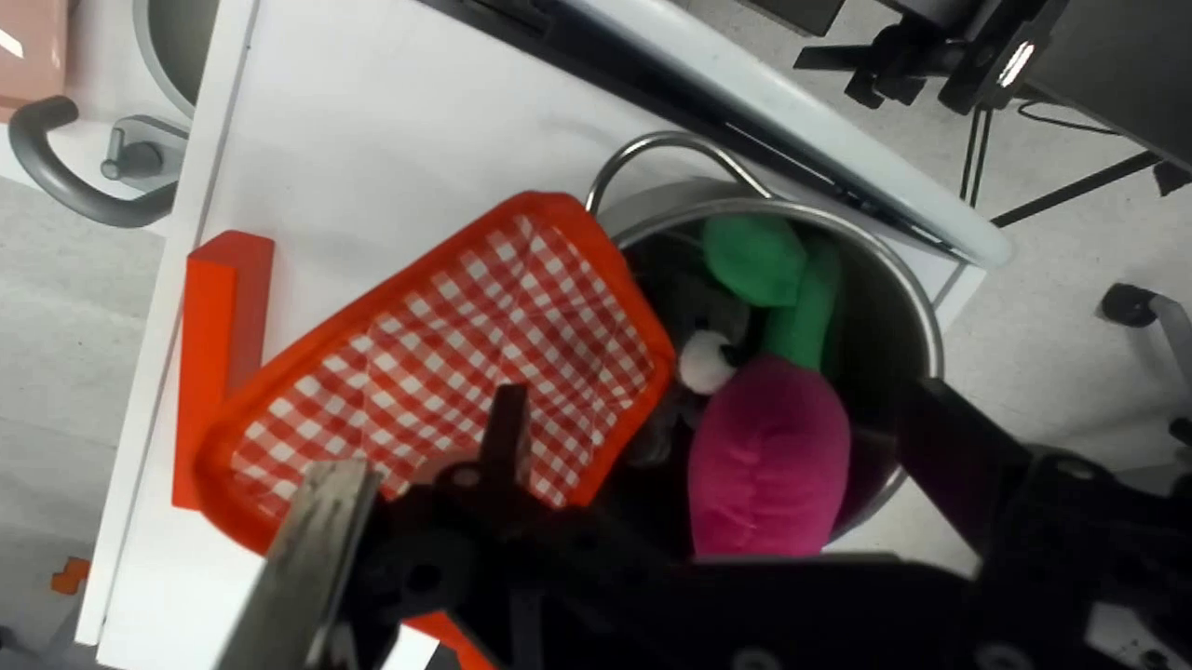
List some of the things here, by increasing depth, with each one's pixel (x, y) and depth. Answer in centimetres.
red checkered fabric basket: [533, 291]; 16.1 cm
pink plush toy: [768, 471]; 18.2 cm
orange block: [226, 291]; 20.1 cm
metal pot: [890, 336]; 20.5 cm
orange block: [75, 570]; 129.8 cm

